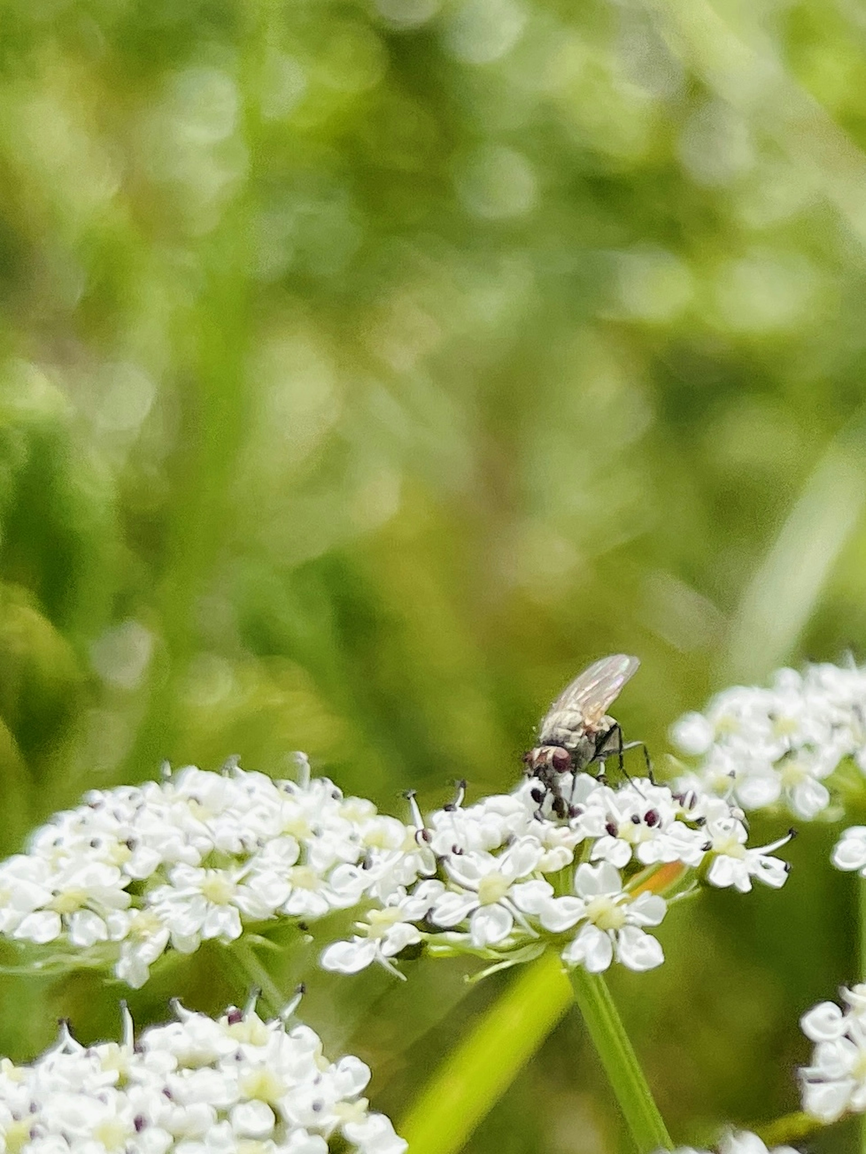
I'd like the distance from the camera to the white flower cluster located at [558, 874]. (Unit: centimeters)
Around 6.4 centimeters.

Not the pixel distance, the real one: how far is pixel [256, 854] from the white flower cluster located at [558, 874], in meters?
Looks like 0.010 meters.

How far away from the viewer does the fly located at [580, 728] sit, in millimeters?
It's about 73 millimeters away.

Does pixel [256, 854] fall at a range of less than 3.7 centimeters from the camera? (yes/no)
No

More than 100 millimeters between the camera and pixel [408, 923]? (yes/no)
No

